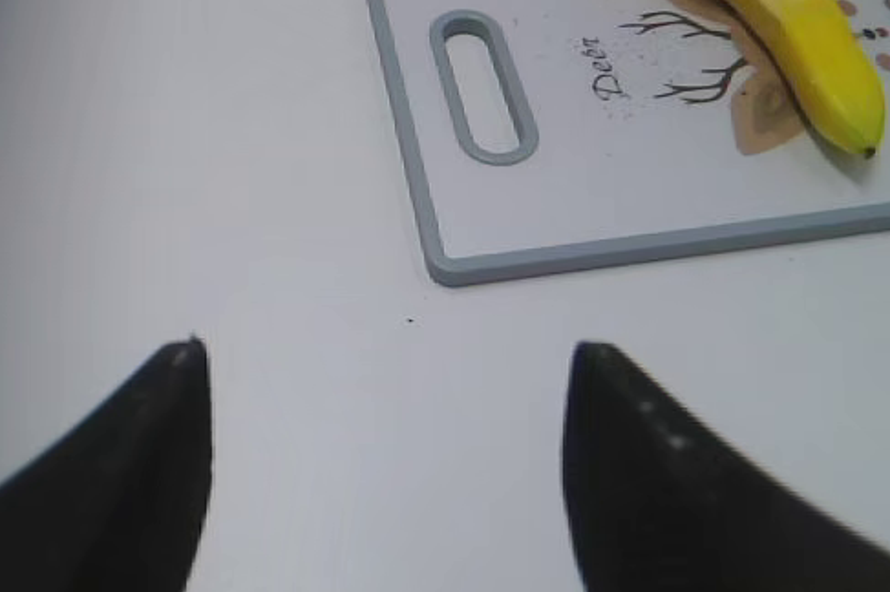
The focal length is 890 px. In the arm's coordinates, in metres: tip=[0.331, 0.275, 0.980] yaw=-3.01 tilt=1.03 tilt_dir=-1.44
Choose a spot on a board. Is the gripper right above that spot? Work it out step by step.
Board: at (655, 143)
Going straight down, the gripper lands: below the picture
Error right in the picture ≈ 0.136 m
Error up in the picture ≈ 0.233 m
Picture right, in the arm's axes = (cos(yaw), sin(yaw)) = (cos(-3.01), sin(-3.01)) = (-0.991, -0.131)
Picture up, in the arm's axes = (-sin(yaw), cos(yaw)) = (0.131, -0.991)
Move = error right × picture right + error up × picture up = 0.136 × (-0.991, -0.131) + 0.233 × (0.131, -0.991) = (-0.104, -0.249) m
New position = tip + move = (0.331, 0.275) + (-0.104, -0.249) = (0.227, 0.026) m
Length of the move = √((-0.104)² + (-0.249)²) = 0.270 m
Lined up (within 0.02 m)? 0.270 ≥ 0.02, so no
